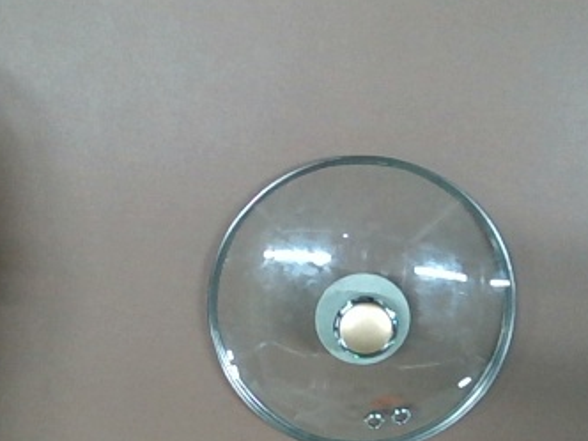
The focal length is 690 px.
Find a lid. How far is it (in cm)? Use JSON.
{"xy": [362, 294], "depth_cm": 49.7}
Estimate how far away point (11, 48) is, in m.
0.536
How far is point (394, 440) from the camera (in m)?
0.561
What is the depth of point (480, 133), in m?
0.520
